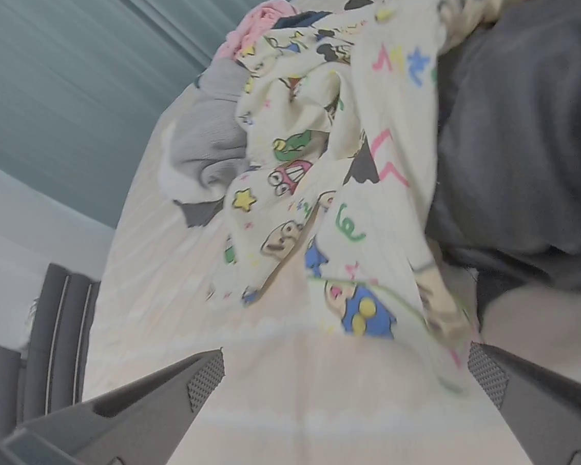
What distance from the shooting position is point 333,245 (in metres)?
0.153

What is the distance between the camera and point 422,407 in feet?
0.403

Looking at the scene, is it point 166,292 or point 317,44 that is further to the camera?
point 166,292

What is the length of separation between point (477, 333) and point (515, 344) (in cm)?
2.2

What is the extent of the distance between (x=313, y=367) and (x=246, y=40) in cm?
40.6

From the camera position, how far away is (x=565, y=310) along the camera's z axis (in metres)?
0.089

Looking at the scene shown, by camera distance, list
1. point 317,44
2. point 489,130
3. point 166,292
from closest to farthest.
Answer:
point 489,130 < point 317,44 < point 166,292

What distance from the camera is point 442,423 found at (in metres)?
0.112

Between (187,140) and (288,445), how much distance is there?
12.77 inches

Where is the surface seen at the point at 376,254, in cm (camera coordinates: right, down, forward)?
(4.3, 1.1, 12.8)

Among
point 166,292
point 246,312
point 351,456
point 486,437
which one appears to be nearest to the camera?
point 486,437

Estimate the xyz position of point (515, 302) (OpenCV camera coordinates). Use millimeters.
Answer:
(119, 40, 109)

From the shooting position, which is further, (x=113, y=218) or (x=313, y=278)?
(x=113, y=218)

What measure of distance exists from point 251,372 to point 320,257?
0.126 m

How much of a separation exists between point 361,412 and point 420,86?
0.178 meters

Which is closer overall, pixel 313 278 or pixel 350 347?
pixel 350 347

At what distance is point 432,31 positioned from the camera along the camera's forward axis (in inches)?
2.58

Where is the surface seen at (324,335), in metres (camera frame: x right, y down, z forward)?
(0.023, 0.075, 0.186)

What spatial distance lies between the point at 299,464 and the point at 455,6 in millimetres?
268

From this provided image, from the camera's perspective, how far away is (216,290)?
27.6 cm

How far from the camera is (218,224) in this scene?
1.130ft

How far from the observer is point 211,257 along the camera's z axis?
32.2cm

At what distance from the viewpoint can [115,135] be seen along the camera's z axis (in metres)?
1.461
